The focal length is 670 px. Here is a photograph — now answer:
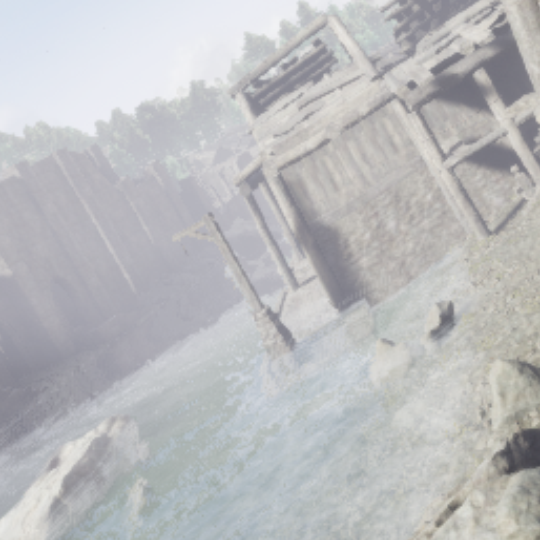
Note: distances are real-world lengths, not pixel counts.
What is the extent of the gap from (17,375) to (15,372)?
1.36 feet

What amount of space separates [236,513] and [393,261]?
10.6 meters

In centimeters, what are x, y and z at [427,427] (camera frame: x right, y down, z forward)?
(289, 277, 1250)

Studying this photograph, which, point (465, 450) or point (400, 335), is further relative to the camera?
point (400, 335)

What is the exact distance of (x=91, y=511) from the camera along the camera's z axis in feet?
63.5

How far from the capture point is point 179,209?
60339 millimetres

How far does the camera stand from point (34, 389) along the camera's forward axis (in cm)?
3899

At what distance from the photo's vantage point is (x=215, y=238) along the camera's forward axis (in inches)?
852

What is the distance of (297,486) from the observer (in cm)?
1453

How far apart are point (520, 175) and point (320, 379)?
8437 millimetres

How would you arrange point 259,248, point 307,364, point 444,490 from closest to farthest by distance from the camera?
point 444,490
point 307,364
point 259,248

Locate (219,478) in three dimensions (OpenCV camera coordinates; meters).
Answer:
(-1.19, 5.08, 17.97)

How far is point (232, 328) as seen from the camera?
114ft

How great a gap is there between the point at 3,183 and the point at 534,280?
39210 millimetres

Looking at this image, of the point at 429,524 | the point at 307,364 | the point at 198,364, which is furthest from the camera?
the point at 198,364

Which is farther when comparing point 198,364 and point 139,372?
point 139,372

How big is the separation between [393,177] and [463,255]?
11.5 feet

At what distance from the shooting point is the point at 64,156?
5044 cm

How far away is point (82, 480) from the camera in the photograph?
20072 mm

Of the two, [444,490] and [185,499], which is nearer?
[444,490]

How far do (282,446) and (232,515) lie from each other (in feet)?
6.80

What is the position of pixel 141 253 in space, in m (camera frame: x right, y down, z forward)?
(-10.03, -1.68, 54.72)

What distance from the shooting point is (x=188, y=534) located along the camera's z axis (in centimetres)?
1605
